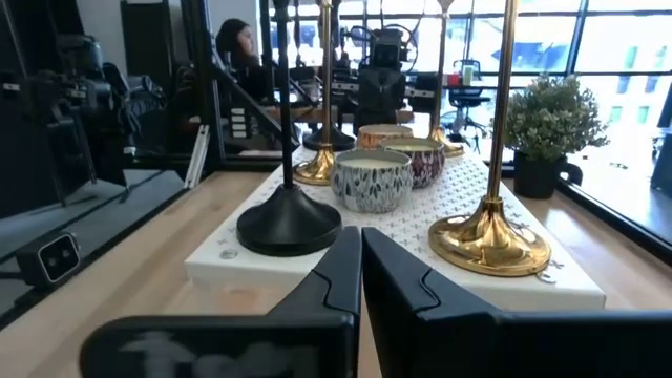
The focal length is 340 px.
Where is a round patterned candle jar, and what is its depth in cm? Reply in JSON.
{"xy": [372, 173], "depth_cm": 22.6}
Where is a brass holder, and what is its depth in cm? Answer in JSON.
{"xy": [490, 246], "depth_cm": 17.9}
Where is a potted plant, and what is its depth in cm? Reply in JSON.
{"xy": [553, 125], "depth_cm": 53.8}
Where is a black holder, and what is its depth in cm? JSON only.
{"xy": [288, 227], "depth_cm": 19.4}
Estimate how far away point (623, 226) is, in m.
0.505
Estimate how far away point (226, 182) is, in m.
0.734
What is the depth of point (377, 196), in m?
0.228
